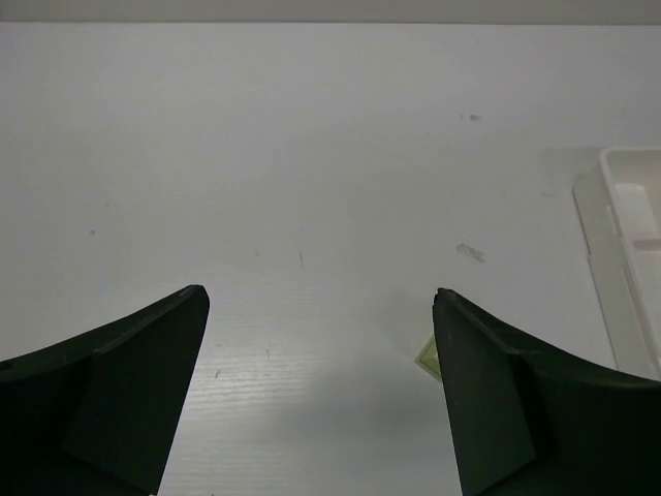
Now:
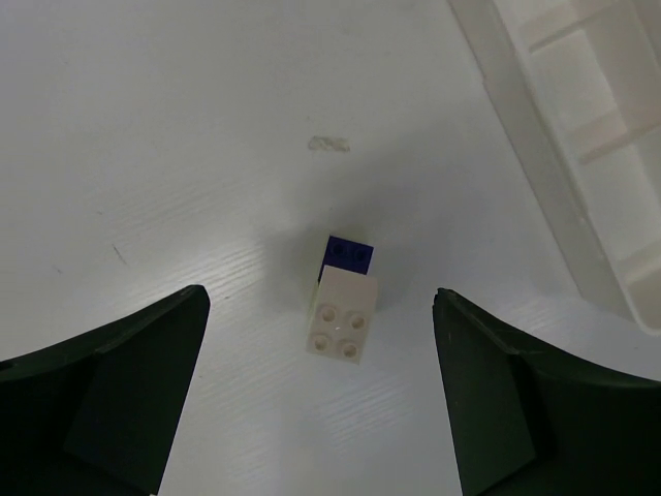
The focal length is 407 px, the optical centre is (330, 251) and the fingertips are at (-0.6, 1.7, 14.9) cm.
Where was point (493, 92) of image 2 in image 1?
[594, 265]
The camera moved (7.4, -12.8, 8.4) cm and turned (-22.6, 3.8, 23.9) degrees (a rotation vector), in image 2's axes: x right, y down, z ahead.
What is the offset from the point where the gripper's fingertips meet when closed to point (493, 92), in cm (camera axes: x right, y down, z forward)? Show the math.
Match in image 1: (594, 265)
Lens distortion: small
Without the rotation = (594, 265) rotated by (22.6, -3.8, -23.9) degrees = (534, -11)
Shift in y = -11 - 92 = -103 px
Pixels from centre = -11 - 251 = -262 px
Depth = (focal length · move down - pixels from centre · move ahead) / shift = (407 · (-12.8) - (-262) · 8.4) / (-103) = (-5209.6 - (-2200.8)) / (-103) = -3008.8 / (-103) = 29.2 cm
Right of the camera = (x - centre x) · depth / focal length = (493 - 330) · 29.2 / 407 = 11.7 cm
Down from the camera = (y - centre y) · depth / focal length = (92 - 251) · 29.2 / 407 = -11.4 cm
Offset = (right, down, depth) - fingertips = (11.7, -11.4, 29.2) - (-0.6, 1.7, 14.9) = (12.3, -13.1, 14.3) cm
Between the fingers? no
